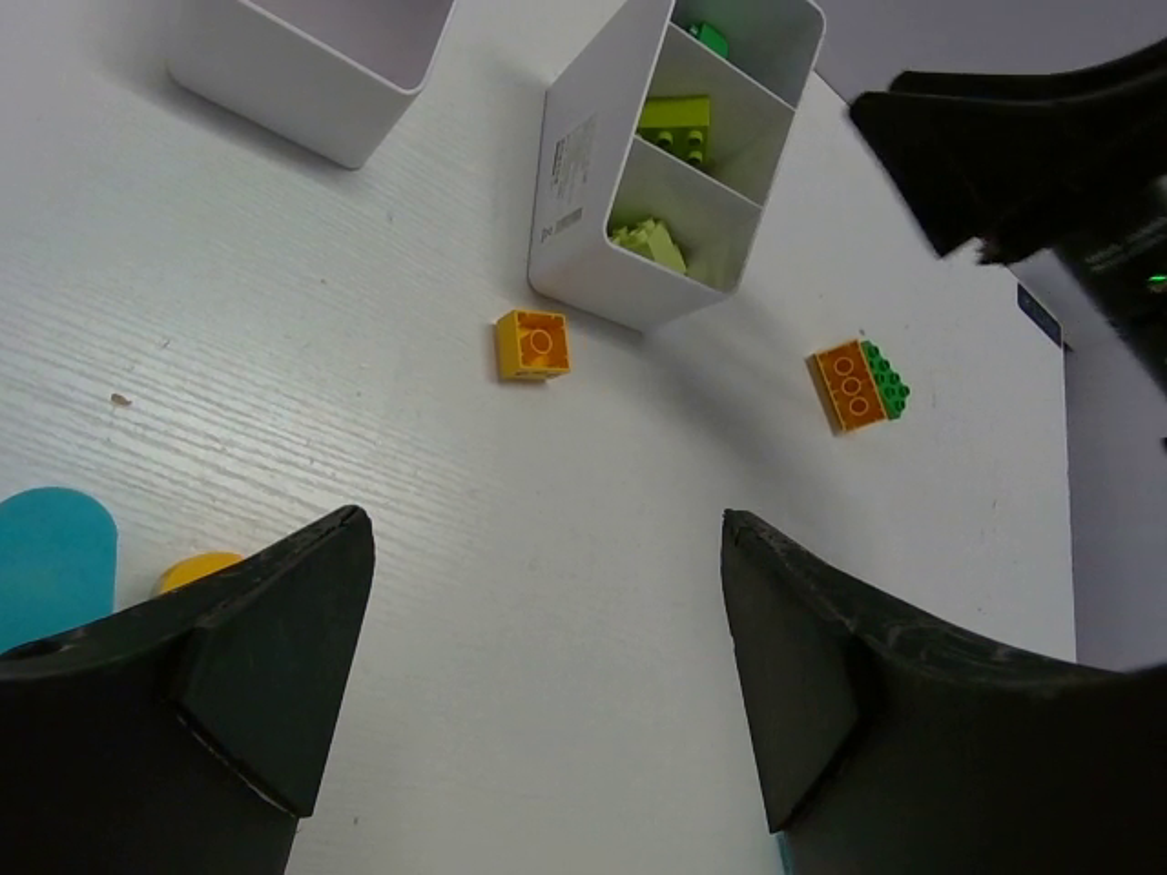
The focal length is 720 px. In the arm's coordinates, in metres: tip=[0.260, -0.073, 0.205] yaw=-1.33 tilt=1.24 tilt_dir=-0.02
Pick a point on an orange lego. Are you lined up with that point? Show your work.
Orange lego: at (529, 338)
Spot straight below the gripper: (280, 580)
Error right in the picture ≈ 0.103 m
Error up in the picture ≈ 0.127 m
Picture right, in the arm's axes = (cos(yaw), sin(yaw)) = (cos(-1.33), sin(-1.33)) = (0.238, -0.971)
Picture up, in the arm's axes = (-sin(yaw), cos(yaw)) = (0.971, 0.238)
Move = error right × picture right + error up × picture up = 0.103 × (0.238, -0.971) + 0.127 × (0.971, 0.238) = (0.148, -0.070) m
New position = tip + move = (0.260, -0.073) + (0.148, -0.070) = (0.408, -0.143) m
Length of the move = √(0.148² + (-0.070)²) = 0.164 m
Lined up (within 0.02 m)? 0.164 ≥ 0.02, so no
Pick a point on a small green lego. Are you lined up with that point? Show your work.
Small green lego: at (675, 123)
Spot straight below the gripper: (280, 580)
Error right in the picture ≈ 0.149 m
Error up in the picture ≈ 0.239 m
Picture right, in the arm's axes = (cos(yaw), sin(yaw)) = (cos(-1.33), sin(-1.33)) = (0.238, -0.971)
Picture up, in the arm's axes = (-sin(yaw), cos(yaw)) = (0.971, 0.238)
Move = error right × picture right + error up × picture up = 0.149 × (0.238, -0.971) + 0.239 × (0.971, 0.238) = (0.268, -0.088) m
New position = tip + move = (0.260, -0.073) + (0.268, -0.088) = (0.528, -0.161) m
Length of the move = √(0.268² + (-0.088)²) = 0.282 m
Lined up (within 0.02 m)? 0.282 ≥ 0.02, so no
